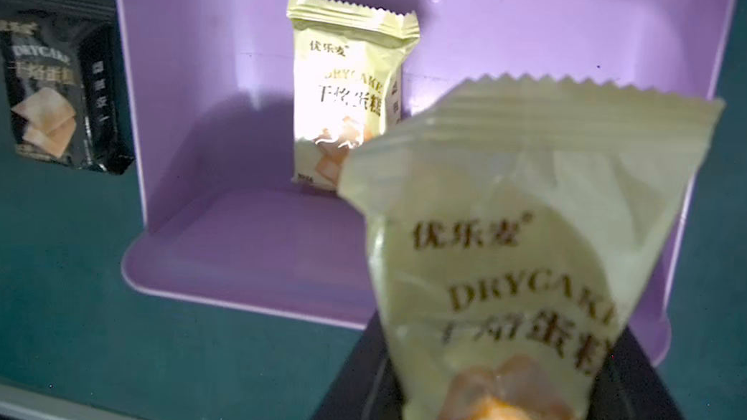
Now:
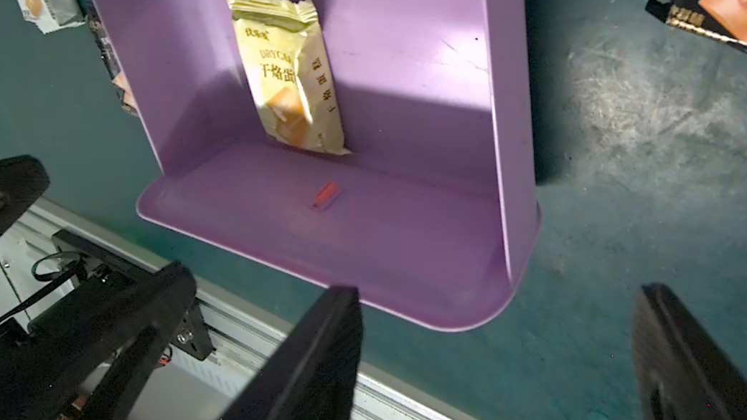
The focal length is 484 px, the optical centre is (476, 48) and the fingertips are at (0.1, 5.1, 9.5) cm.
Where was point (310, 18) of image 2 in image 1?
[410, 34]
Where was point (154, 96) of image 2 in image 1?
[157, 118]
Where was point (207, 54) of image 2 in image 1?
[217, 75]
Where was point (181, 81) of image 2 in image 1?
[185, 104]
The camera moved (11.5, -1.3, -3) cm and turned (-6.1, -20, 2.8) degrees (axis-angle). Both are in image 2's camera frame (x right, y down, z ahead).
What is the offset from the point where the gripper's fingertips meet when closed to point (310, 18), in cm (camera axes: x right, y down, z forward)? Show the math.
Match in image 1: (410, 34)
Lens distortion: small
Corrected for the turn = (410, 34) rotated by (6.1, 20, -2.8) degrees = (579, -20)
Parallax in x = 579 - 310 = 269 px
Pixels from centre = 579 - 476 = 103 px
Depth = (focal length · move right - pixels from centre · move ahead) / parallax = (484 · 11.5 - 103 · (-3)) / 269 = (5566 - (-309)) / 269 = 5875 / 269 = 21.8 cm
Right of the camera ≈ -7.6 cm
Down from the camera ≈ -1.2 cm
From the fingertips = (right, down, depth) - fingertips = (-7.6, -1.2, 21.8) - (0.1, 5.1, 9.5) = (-7.7, -6.3, 12.3) cm
Is that point where the fingertips would close? no
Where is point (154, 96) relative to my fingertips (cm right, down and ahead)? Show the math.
Match in image 1: (157, 118)
Lens distortion: small
Corrected for the turn = (157, 118) rotated by (6.1, 20, -2.8) degrees = (365, 69)
Parallax in x = 365 - 154 = 211 px
Pixels from centre = 365 - 476 = -111 px
Depth = (focal length · move right - pixels from centre · move ahead) / parallax = (484 · 11.5 - (-111) · (-3)) / 211 = (5566 - 333) / 211 = 5233 / 211 = 24.8 cm
Right of the camera ≈ -16.6 cm
Down from the camera ≈ 2.3 cm
From the fingertips = (right, down, depth) - fingertips = (-16.6, 2.3, 24.8) - (0.1, 5.1, 9.5) = (-16.7, -2.8, 15.3) cm
Is that point where the fingertips would close? no
